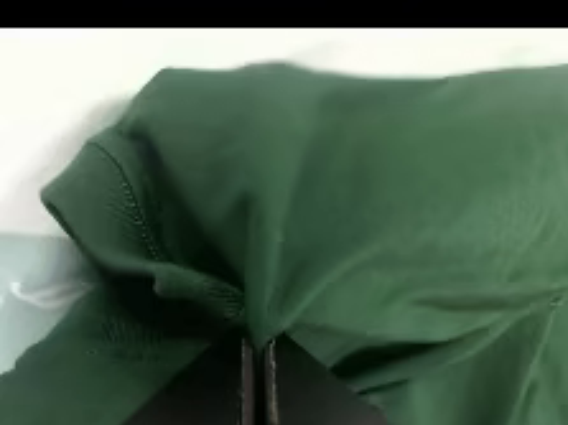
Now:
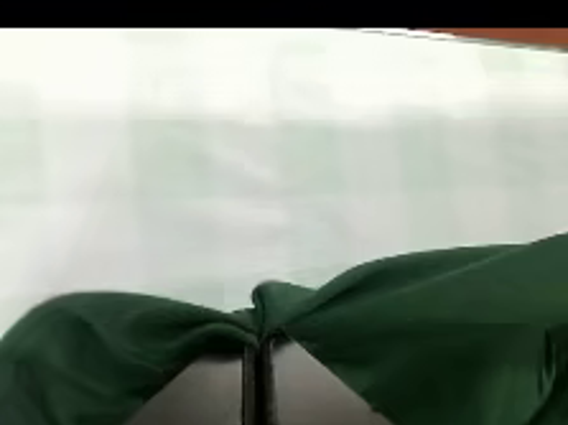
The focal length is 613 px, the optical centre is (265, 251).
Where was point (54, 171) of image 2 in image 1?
out of view
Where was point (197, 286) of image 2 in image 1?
out of view
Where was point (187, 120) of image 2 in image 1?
out of view
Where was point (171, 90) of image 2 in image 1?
out of view
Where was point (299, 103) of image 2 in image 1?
out of view
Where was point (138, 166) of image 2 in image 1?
out of view
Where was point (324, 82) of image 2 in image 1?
out of view
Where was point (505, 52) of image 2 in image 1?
out of view
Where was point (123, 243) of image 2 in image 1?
out of view
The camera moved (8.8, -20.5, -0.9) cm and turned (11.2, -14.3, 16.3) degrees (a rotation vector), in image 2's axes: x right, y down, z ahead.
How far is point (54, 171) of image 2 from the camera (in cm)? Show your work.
Same point in image 1: out of view, so can't triangulate
Depth ≈ 27.1 cm
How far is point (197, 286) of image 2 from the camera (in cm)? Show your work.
Same point in image 1: out of view, so can't triangulate
Depth ≈ 29.2 cm
